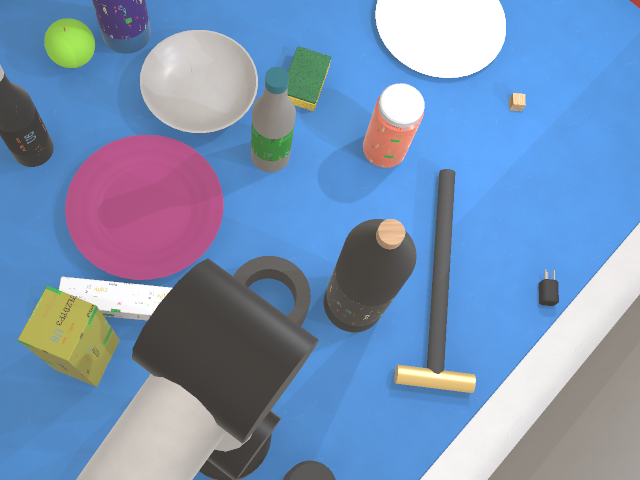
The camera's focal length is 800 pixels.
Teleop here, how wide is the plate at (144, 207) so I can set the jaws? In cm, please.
22.5 cm
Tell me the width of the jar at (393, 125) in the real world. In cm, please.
6.5 cm
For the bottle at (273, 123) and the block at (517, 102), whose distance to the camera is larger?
the block
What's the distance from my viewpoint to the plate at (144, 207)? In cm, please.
118.3 cm
